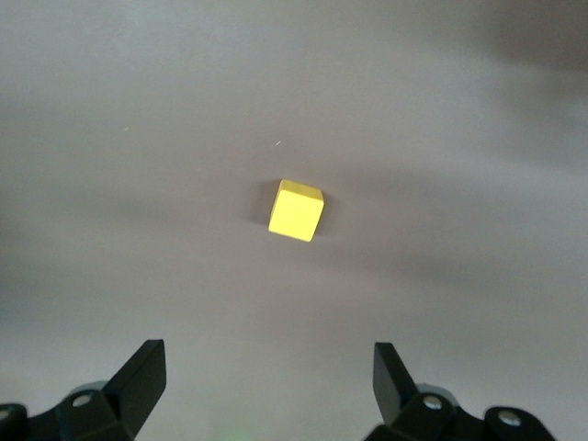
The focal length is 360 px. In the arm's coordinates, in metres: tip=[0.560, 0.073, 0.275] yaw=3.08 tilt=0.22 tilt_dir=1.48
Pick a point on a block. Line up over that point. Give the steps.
Block: pixel (297, 209)
Where the gripper would land: (285, 206)
Offset right in the image ≈ 0.012 m
Offset up in the image ≈ -0.003 m
Image right, in the arm's axes = (cos(yaw), sin(yaw)) = (cos(3.08), sin(3.08)) = (-0.998, 0.062)
Image up, in the arm's axes = (-sin(yaw), cos(yaw)) = (-0.062, -0.998)
Move = offset right × image right + offset up × image up = 0.012 × (-0.998, 0.062) + (-0.003) × (-0.062, -0.998) = (-0.012, 0.004) m
New position = tip + move = (0.560, 0.073) + (-0.012, 0.004) = (0.548, 0.077) m
Distance to move = √((-0.012)² + 0.004²) = 0.013 m
Lined up before the move (within 0.02 m)? 0.013 < 0.02, so yes
